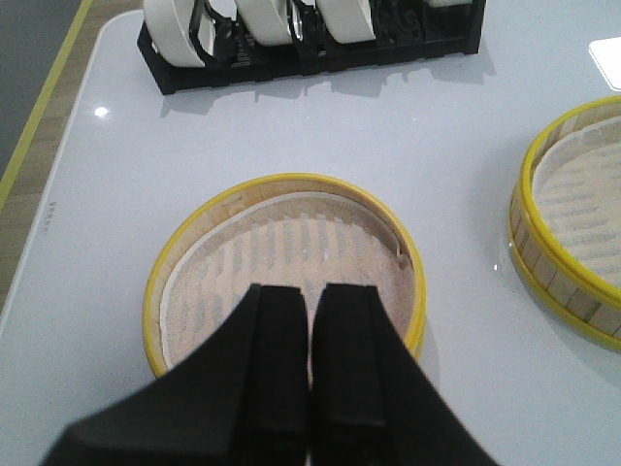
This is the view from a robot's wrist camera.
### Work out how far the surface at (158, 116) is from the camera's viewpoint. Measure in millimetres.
About 601 millimetres.

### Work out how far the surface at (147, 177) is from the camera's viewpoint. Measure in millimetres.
About 544 millimetres.

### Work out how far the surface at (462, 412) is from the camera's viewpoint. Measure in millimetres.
About 355 millimetres.

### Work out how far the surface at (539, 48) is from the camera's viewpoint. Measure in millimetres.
About 568 millimetres.

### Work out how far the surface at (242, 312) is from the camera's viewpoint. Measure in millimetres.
About 99 millimetres.

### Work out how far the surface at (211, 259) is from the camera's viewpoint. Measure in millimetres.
About 435 millimetres.

